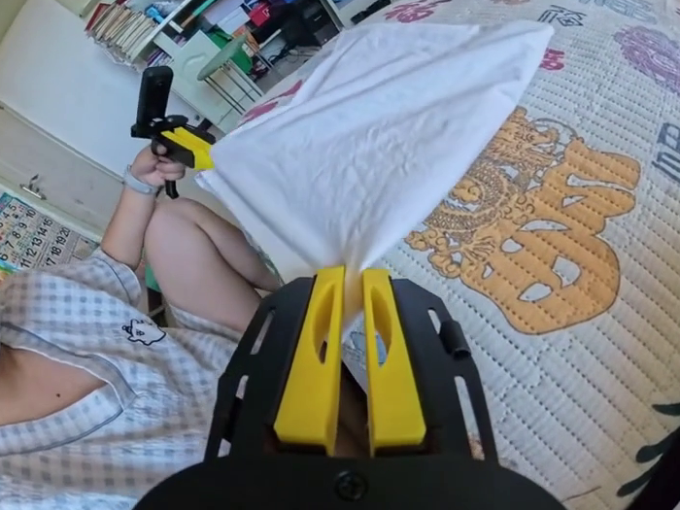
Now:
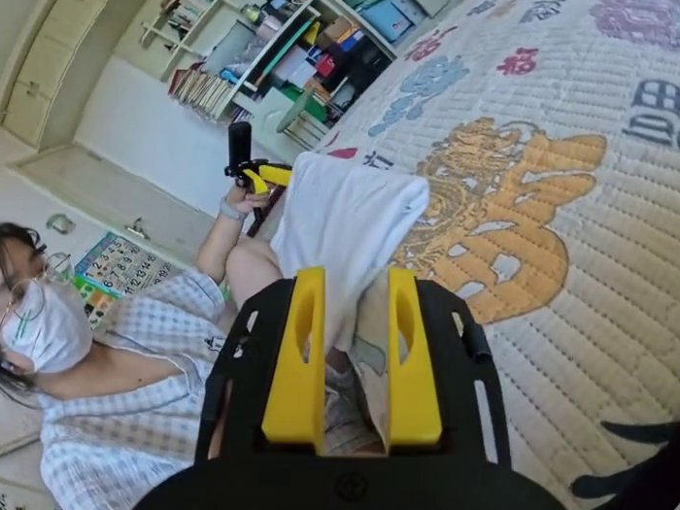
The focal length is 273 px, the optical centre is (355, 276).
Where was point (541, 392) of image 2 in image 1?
[612, 388]
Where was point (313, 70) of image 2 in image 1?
[246, 18]
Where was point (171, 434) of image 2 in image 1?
[113, 463]
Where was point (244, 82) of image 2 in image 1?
[169, 22]
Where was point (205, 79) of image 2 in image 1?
[128, 15]
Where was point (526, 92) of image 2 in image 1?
[557, 92]
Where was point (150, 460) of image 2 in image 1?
[103, 502]
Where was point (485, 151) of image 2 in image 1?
[522, 141]
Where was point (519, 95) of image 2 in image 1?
[550, 93]
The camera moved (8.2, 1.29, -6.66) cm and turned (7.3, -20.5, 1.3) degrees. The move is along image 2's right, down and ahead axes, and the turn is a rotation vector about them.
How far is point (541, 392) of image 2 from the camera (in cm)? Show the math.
Match in image 1: (612, 388)
Lens distortion: too large to triangulate
Depth by eye: about 10.7 cm
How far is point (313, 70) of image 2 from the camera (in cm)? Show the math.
Match in image 1: (246, 18)
Lens distortion: too large to triangulate
Depth by eye: about 186.2 cm
